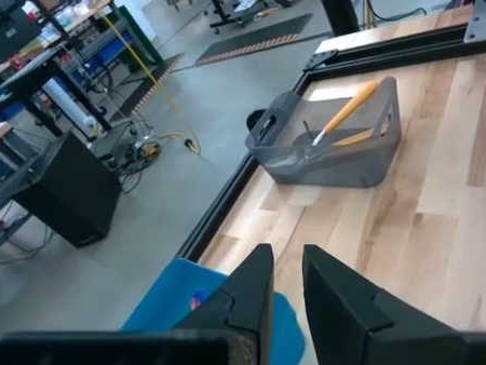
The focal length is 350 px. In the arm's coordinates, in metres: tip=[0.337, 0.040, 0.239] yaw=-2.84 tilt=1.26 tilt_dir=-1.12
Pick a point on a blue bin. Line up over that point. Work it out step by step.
Blue bin: pixel (186, 279)
Where the gripper would land: below the picture
Error right in the picture: about -0.197 m
Error up in the picture: about 0.193 m
Picture right, in the arm's axes = (cos(yaw), sin(yaw)) = (cos(-2.84), sin(-2.84)) = (-0.955, -0.297)
Picture up, in the arm's axes = (-sin(yaw), cos(yaw)) = (0.297, -0.955)
Move = error right * picture right + error up * picture up = -0.197 * (-0.955, -0.297) + 0.193 * (0.297, -0.955) = (0.245, -0.126) m
New position = tip + move = (0.337, 0.040) + (0.245, -0.126) = (0.582, -0.086) m
Length of the move = sqrt(0.245^2 + (-0.126)^2) = 0.276 m
Lined up already (within 0.02 m)? 0.276 >= 0.02, so no
